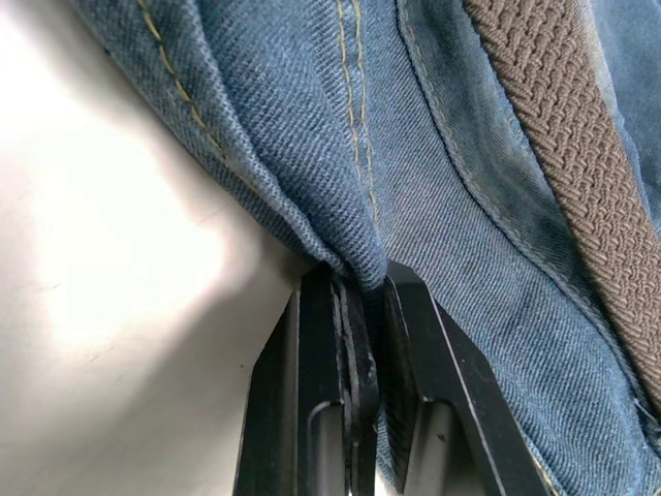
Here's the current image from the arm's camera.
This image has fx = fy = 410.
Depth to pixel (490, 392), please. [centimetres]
The depth is 6.0 centimetres.
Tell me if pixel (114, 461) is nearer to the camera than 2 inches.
No
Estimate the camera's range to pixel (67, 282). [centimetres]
Close to 7.0 centimetres.
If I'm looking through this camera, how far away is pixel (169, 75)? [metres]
Estimated at 0.061 metres.
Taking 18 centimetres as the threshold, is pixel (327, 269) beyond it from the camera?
No
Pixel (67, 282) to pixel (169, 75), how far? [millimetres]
Just about 40 millimetres.
